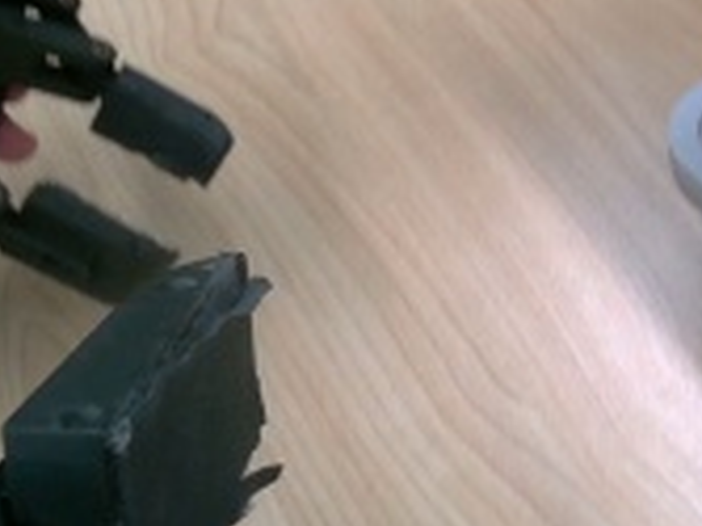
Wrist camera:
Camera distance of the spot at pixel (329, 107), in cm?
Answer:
It's roughly 34.7 centimeters from the lens.
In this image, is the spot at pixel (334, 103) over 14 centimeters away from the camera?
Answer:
yep
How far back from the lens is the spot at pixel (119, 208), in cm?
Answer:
The spot at pixel (119, 208) sits about 36.2 centimeters away.
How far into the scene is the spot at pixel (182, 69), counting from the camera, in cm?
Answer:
Roughly 38.9 centimeters.
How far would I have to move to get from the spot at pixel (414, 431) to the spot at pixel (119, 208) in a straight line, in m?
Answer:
The distance is about 0.158 meters.
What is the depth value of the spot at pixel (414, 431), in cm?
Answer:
The spot at pixel (414, 431) sits about 26.8 centimeters away.
